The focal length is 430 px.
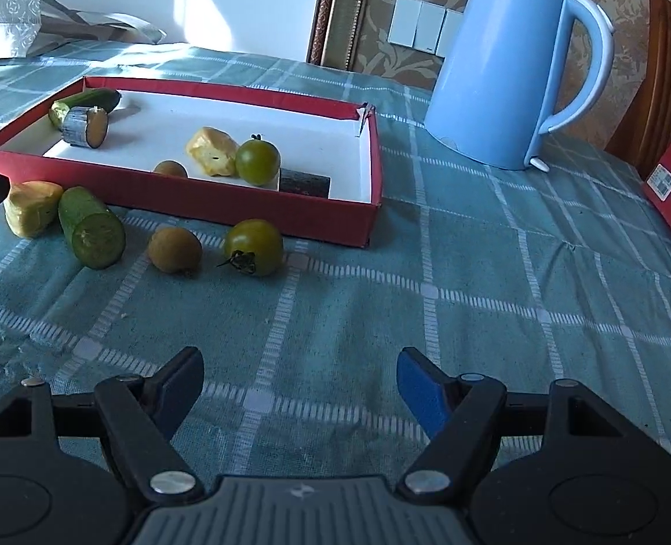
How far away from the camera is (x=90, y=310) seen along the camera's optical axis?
210 millimetres

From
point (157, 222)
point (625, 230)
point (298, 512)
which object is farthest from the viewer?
point (625, 230)

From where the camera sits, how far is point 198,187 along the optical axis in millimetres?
263

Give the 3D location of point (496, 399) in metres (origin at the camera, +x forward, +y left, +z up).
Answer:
(0.085, -0.034, -0.027)

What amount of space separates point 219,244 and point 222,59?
44.7 centimetres

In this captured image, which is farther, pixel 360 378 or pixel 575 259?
pixel 575 259

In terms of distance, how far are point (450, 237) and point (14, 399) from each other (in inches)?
12.42

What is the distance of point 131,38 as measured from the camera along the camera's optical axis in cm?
75.0

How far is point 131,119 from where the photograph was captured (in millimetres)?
382

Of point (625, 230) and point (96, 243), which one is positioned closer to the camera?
point (96, 243)

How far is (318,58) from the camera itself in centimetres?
69.9

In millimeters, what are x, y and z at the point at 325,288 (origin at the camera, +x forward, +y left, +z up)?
(265, 6, -10)

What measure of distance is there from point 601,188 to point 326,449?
54.0 centimetres

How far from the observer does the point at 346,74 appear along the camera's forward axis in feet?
2.12

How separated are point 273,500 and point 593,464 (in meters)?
0.05

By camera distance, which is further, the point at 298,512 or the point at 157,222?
the point at 157,222

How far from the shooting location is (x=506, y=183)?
450mm

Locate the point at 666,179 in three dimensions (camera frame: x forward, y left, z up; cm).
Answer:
(48.4, -48.4, 12.6)

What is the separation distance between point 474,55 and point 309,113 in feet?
0.69

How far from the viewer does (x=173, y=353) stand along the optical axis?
0.21 metres

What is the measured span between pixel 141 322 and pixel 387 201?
22.2cm

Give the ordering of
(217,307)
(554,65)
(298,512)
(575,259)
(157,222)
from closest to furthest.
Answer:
(298,512)
(217,307)
(157,222)
(575,259)
(554,65)

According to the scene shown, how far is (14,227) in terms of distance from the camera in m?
0.22
